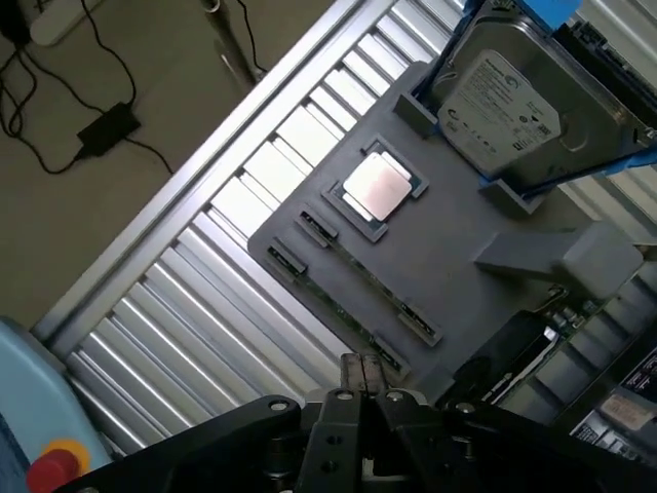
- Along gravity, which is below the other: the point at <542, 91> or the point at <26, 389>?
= point at <26, 389>
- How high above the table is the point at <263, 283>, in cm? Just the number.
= 0.0
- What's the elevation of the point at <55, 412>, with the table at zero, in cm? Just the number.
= 4.4
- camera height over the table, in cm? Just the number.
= 33.3
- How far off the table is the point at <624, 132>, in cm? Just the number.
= 15.0
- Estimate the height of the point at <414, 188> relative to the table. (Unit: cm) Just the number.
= 2.0
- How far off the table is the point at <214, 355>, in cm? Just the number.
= 0.0
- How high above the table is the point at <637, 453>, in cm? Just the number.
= 5.1
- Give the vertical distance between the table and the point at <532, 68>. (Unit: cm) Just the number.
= 14.1
